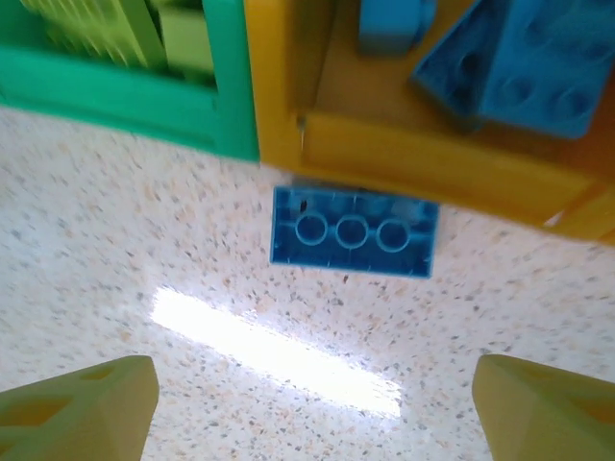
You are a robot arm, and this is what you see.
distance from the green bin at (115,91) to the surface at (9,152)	4in.
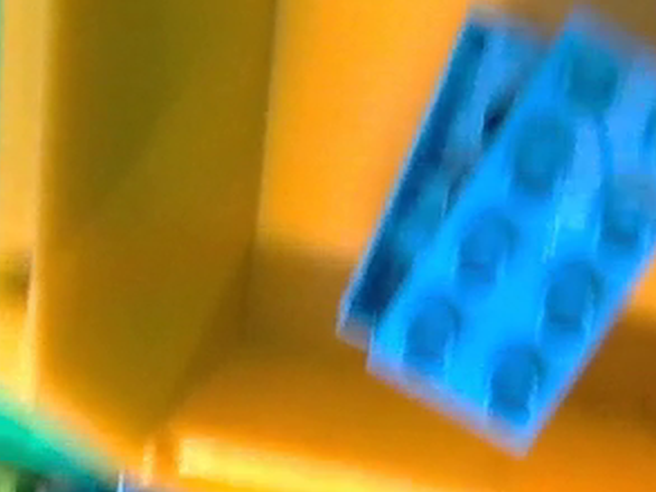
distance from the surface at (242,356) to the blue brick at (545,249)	3in.
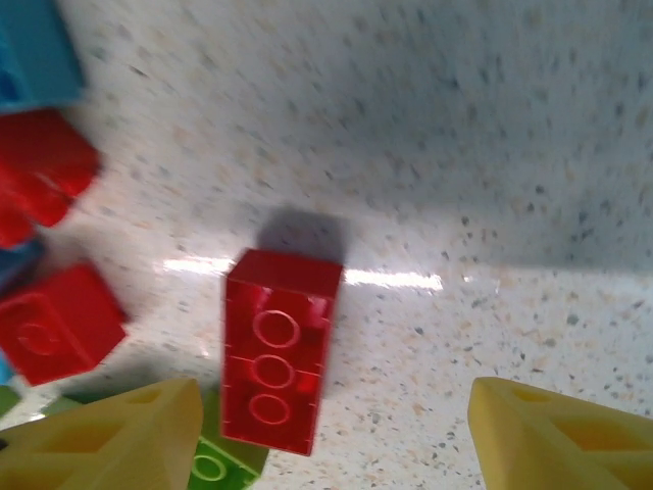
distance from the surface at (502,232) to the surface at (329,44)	3in.
